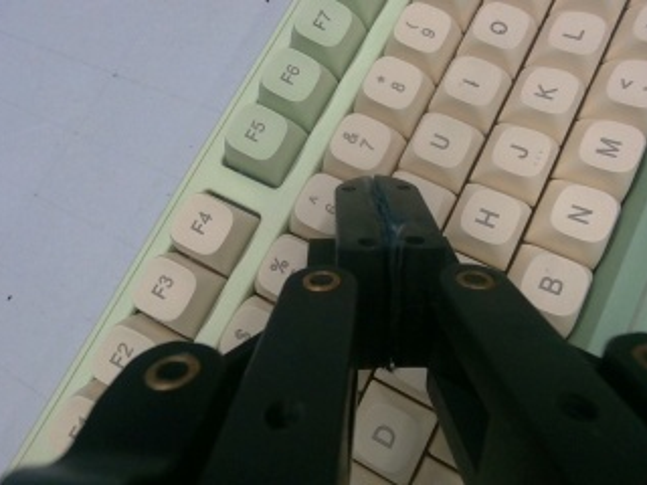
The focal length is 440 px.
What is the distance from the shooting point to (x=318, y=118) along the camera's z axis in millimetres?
125

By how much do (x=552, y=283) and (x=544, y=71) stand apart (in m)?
0.057

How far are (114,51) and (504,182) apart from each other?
17.9 centimetres

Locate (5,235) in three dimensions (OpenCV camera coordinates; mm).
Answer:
(-128, -3, 183)

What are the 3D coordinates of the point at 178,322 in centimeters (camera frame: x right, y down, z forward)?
(-3.6, 2.0, 11.2)

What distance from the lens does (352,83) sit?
12.4 cm

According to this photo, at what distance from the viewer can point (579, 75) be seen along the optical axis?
4.37 inches

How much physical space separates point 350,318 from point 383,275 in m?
0.017

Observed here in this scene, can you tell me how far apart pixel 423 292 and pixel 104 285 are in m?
0.129

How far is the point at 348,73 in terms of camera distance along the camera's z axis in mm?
126

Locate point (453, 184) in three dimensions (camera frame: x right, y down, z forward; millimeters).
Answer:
(34, -15, 111)

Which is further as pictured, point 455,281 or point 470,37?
point 470,37

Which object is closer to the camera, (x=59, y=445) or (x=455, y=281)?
(x=455, y=281)

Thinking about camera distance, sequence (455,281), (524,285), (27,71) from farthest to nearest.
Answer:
(27,71) > (524,285) > (455,281)

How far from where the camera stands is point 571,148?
107 millimetres

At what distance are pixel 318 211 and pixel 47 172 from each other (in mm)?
138

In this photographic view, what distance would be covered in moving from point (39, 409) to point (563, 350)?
6.70 inches

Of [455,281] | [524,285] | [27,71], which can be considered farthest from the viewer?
[27,71]

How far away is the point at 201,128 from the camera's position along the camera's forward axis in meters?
0.174

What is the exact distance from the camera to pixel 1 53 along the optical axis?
0.707 ft

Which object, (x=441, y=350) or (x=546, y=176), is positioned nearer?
(x=441, y=350)

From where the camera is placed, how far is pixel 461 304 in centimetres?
7.0

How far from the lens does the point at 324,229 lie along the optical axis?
0.108 metres
